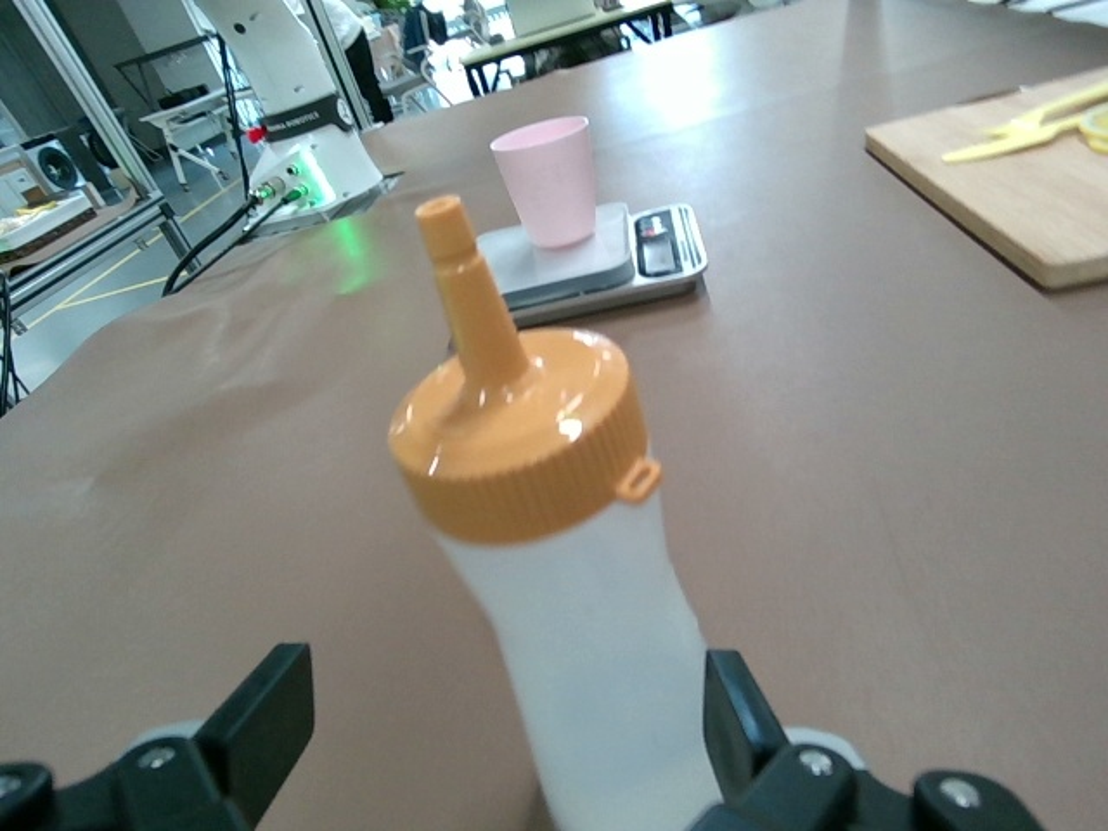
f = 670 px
Toward the bottle at [516, 442], the cup at [544, 160] must move in the image in this vertical direction: down.
the cup at [544, 160] is the destination; in depth from the camera, the bottle at [516, 442] goes farther
